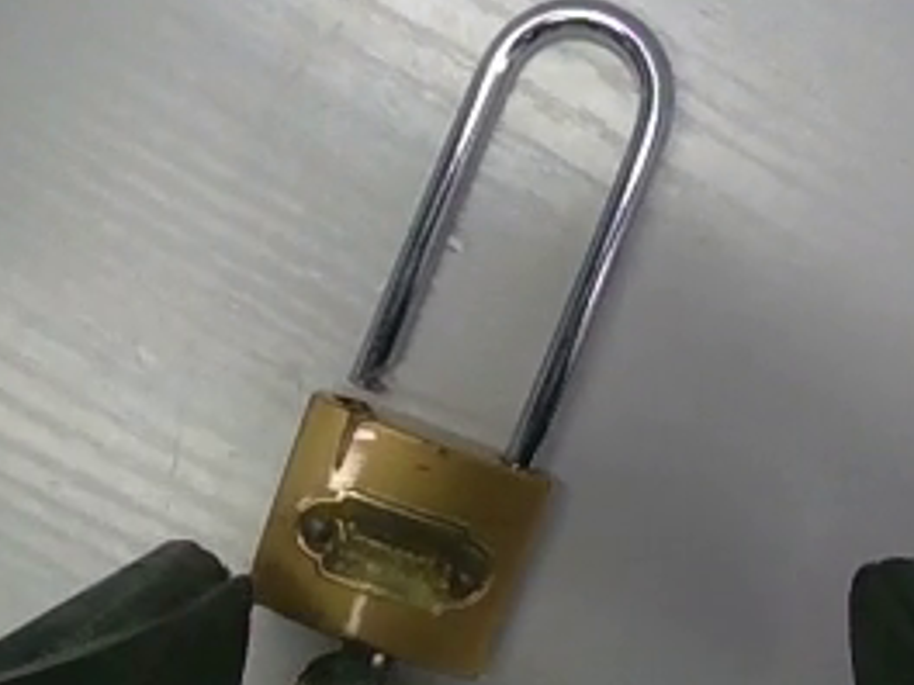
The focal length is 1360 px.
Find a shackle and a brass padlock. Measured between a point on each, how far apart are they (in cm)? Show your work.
Shackle: at (562, 19), depth ≈ 16.0 cm
Brass padlock: at (403, 527), depth ≈ 15.7 cm
Difference across the image ≈ 6.2 cm
Depth difference = 16.0 - 15.7 = 0.3 cm
Total distance = √(difference across the image² + depth difference²) = √(6.2² + 0.3²) = 6.2 cm
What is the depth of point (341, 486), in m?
0.157
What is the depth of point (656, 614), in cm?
16.9
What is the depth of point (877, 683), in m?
0.137
